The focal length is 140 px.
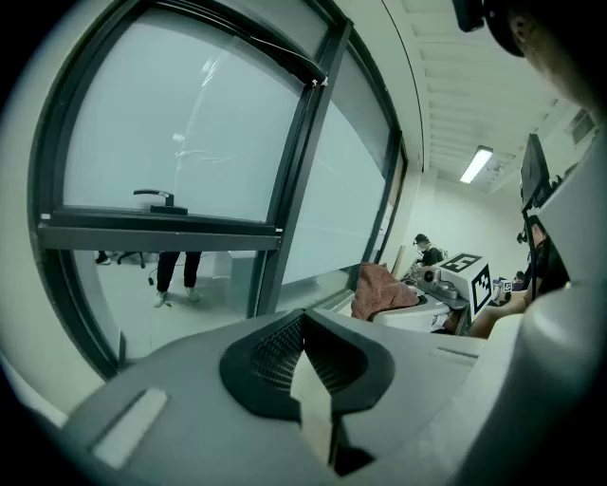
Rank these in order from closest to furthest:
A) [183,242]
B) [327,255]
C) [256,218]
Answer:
1. [183,242]
2. [256,218]
3. [327,255]

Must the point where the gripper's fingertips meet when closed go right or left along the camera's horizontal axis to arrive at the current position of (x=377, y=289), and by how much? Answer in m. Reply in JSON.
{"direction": "right", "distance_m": 0.084}

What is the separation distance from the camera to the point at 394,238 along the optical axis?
263.6cm

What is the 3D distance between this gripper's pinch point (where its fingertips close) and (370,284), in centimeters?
9.4

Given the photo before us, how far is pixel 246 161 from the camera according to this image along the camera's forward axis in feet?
1.704

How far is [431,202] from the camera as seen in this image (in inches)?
91.70

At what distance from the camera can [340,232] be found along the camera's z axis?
1265 mm

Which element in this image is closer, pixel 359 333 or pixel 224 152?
pixel 359 333

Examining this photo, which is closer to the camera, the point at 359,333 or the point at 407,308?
the point at 359,333

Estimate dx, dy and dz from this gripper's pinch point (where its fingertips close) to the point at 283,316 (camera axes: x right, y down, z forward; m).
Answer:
(-0.022, -0.002, -0.019)

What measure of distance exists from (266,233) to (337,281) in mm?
1458

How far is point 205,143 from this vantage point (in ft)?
1.276

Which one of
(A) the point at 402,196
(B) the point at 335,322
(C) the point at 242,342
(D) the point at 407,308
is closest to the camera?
(C) the point at 242,342

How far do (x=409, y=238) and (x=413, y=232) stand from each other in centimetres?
17.3

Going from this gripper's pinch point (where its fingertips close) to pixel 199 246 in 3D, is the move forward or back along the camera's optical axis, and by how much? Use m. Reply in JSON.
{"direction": "forward", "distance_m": 0.335}

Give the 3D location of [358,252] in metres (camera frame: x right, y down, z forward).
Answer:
(0.755, 0.156, 1.851)

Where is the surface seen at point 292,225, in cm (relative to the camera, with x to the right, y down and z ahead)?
(-5.1, -7.9, 69.7)

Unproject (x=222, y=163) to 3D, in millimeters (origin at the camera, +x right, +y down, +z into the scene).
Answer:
(-303, -293, 460)

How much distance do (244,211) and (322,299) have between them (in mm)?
1478

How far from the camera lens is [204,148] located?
394mm

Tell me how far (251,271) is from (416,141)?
2.881 m

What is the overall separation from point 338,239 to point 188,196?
114.2 centimetres

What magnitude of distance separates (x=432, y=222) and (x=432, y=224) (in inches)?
1.80

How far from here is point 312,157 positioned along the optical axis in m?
0.626

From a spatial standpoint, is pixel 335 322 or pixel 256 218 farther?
pixel 256 218

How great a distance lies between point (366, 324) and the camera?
7.5cm

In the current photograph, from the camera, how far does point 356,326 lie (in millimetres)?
76
